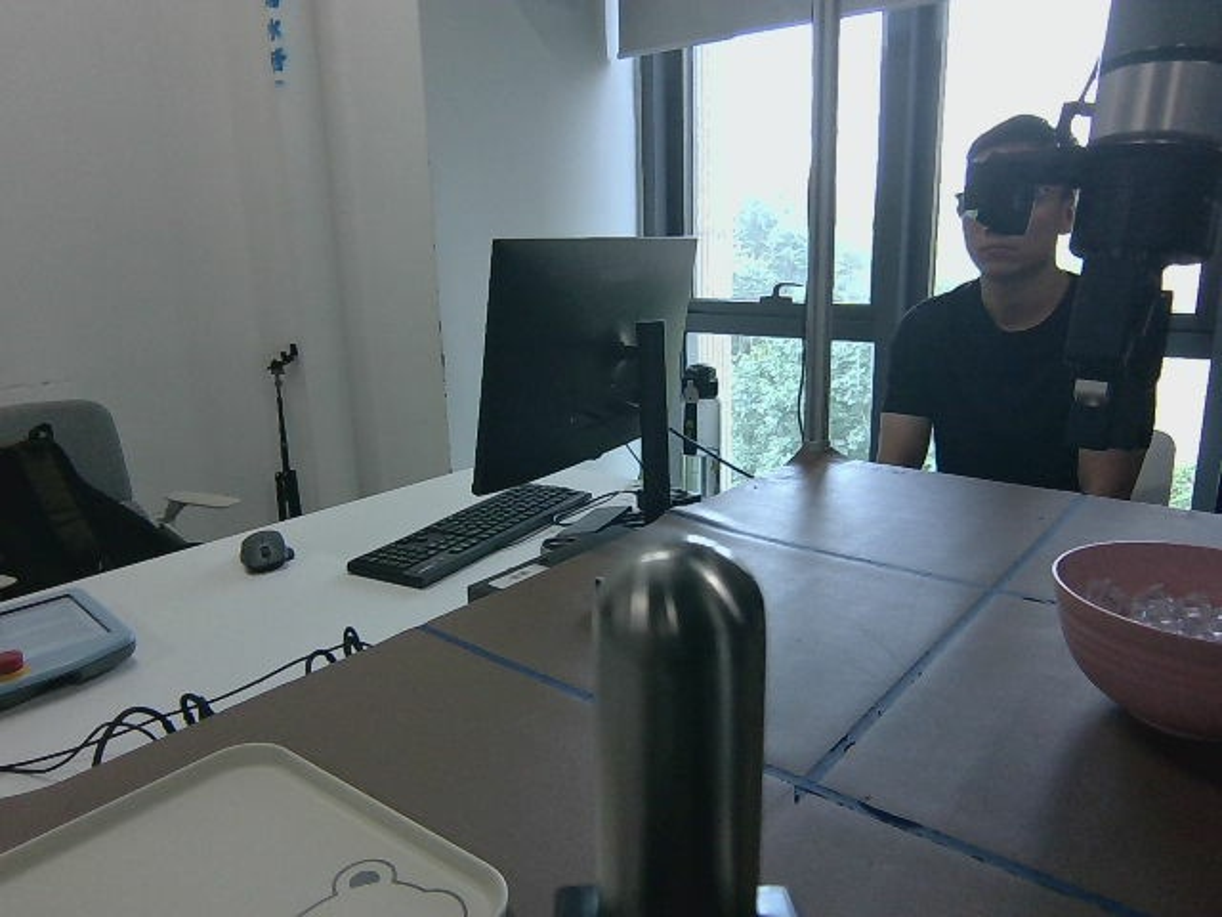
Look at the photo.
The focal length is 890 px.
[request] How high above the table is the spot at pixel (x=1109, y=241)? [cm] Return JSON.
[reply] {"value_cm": 33.9}
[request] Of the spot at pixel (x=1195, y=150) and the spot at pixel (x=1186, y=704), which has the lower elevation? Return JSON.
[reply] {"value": "spot at pixel (x=1186, y=704)"}
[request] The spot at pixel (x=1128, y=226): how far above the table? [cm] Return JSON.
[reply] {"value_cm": 34.7}
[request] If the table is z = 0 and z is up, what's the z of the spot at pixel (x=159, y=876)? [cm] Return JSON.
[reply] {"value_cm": 0.0}
